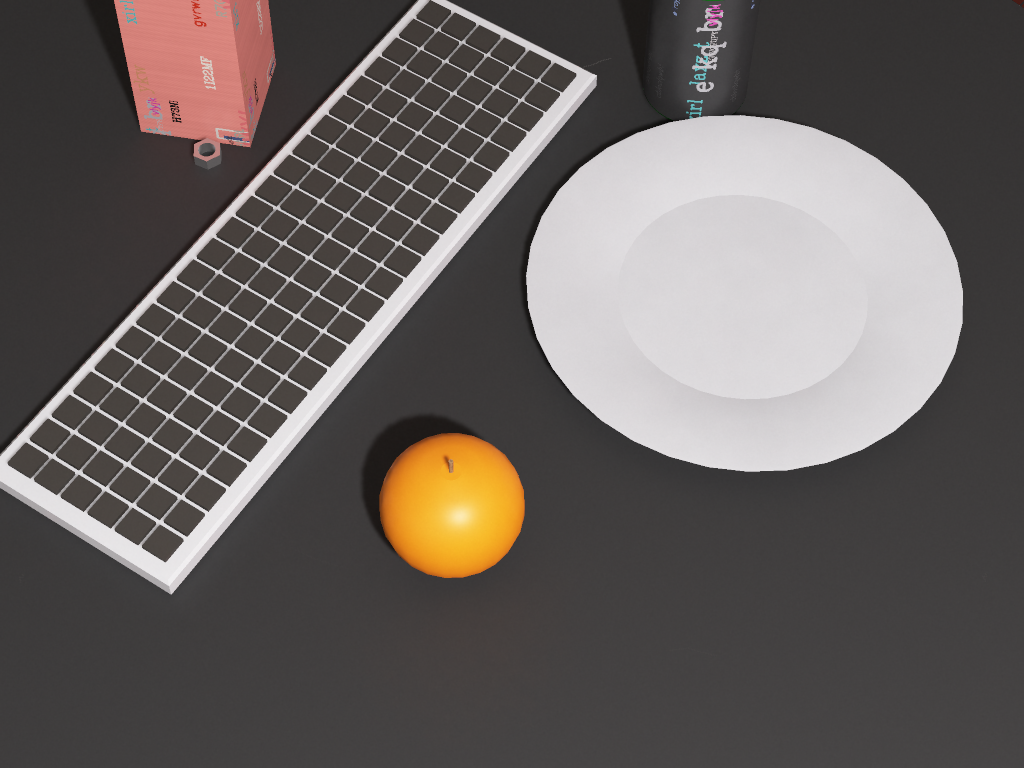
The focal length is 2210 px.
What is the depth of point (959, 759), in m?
1.16
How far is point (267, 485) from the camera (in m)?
1.24
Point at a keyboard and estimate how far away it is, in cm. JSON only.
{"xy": [290, 291], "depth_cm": 129.4}
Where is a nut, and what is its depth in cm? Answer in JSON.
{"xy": [204, 148], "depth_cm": 136.9}
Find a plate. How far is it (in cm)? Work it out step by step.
Position in the image: (744, 293)
Opposite edges: (527, 269), (962, 317)
Size in the image = √((962 - 527)² + (317 - 269)²) = 438 px
Actual size ≈ 25.6 cm
Distance = focal length · actual size / size in the image = 2210 · 25.6 / 438 = 129.2 cm
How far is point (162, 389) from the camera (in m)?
1.26
